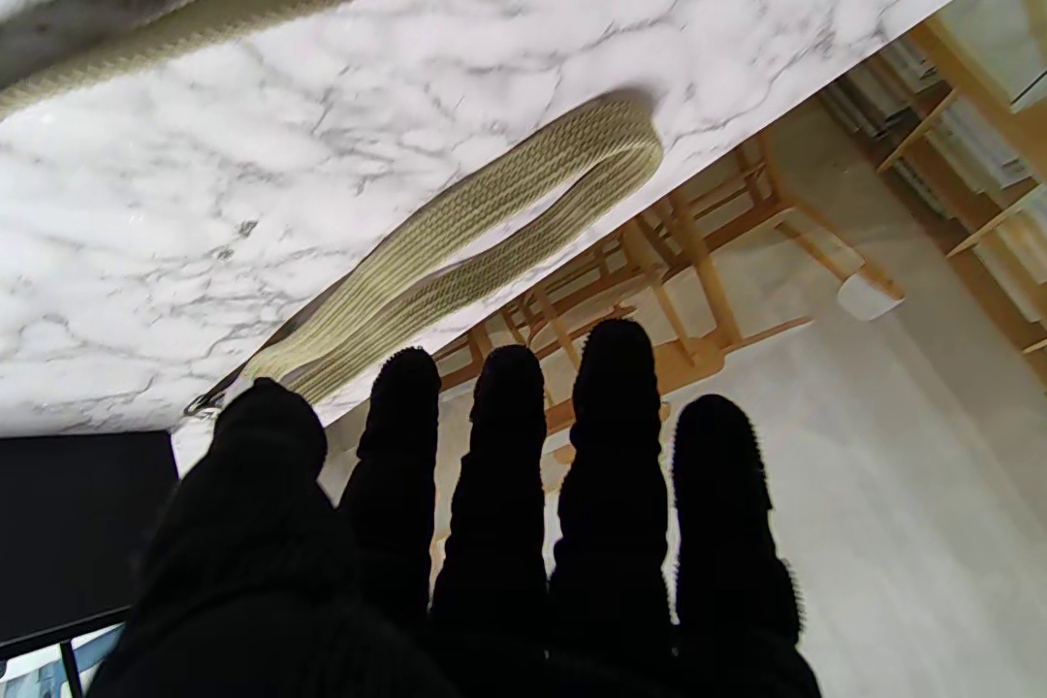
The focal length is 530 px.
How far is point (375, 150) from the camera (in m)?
0.270
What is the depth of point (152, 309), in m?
0.320
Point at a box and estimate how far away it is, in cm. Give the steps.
Location: (40, 524)
Edge pixels: (42, 437), (60, 624)
Size in the image = √((60 - 42)² + (624 - 437)²) = 188 px
Real size ≈ 14.0 cm
Depth = focal length · real size / size in the image = 530 · 14.0 / 188 = 39.5 cm
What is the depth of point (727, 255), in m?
0.602
